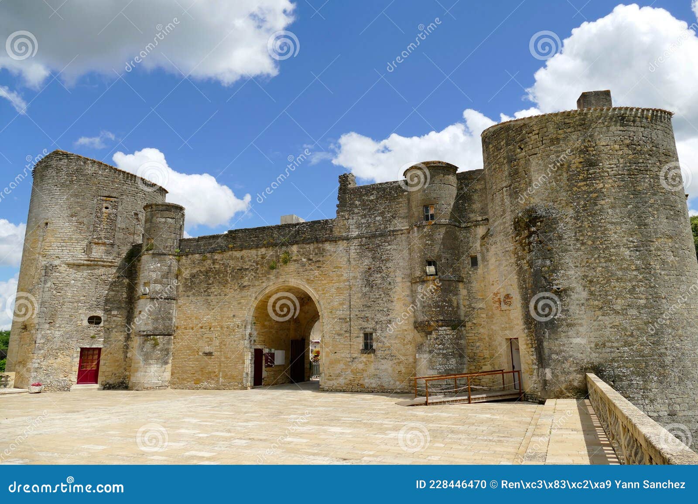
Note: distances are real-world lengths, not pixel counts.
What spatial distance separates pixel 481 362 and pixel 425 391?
2.05 metres

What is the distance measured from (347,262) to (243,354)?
18.5ft

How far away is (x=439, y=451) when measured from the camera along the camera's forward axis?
6336 millimetres

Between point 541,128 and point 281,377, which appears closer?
point 541,128

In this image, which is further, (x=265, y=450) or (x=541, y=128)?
(x=541, y=128)

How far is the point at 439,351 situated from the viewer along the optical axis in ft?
46.6

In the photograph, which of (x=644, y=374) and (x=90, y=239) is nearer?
(x=644, y=374)

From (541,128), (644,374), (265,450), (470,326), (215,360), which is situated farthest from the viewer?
(215,360)

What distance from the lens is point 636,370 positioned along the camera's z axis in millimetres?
10578

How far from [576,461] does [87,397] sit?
16591mm

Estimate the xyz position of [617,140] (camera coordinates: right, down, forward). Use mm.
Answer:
(6990, -2919, 11688)

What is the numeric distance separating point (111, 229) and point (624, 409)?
20254 millimetres

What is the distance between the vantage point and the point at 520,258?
12.6 metres

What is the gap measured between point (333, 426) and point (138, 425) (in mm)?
3981

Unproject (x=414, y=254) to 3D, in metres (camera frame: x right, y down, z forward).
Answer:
(2.25, 0.07, 15.39)

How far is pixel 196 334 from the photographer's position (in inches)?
730

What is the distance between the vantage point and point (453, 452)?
631 cm

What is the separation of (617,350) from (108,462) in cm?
1073

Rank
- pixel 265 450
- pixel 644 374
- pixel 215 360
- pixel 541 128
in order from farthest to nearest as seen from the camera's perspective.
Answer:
pixel 215 360 > pixel 541 128 > pixel 644 374 > pixel 265 450

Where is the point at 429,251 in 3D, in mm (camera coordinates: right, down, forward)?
(2704, -15, 15000)

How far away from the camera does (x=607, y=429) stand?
267 inches

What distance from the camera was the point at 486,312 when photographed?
575 inches

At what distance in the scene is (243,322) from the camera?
59.0 ft
